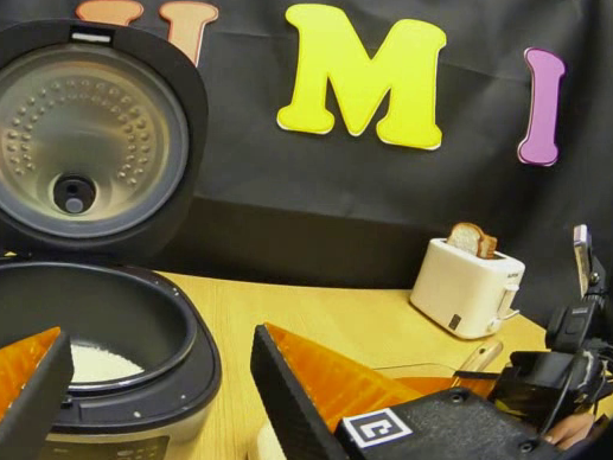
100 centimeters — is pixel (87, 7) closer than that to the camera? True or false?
True.

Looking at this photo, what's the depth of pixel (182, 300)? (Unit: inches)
From where the picture was taken, pixel (182, 300) is about 11.3 inches away.

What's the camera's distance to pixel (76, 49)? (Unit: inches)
From where the picture was taken, pixel (76, 49) is about 7.7 inches away.

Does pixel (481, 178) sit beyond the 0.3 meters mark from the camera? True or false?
True.

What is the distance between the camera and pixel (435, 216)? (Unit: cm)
The z-distance from the camera to pixel (435, 216) is 73.8 centimeters.

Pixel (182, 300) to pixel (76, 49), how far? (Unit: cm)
Straight-line distance, pixel (182, 300) to pixel (76, 49): 23.6 centimeters.

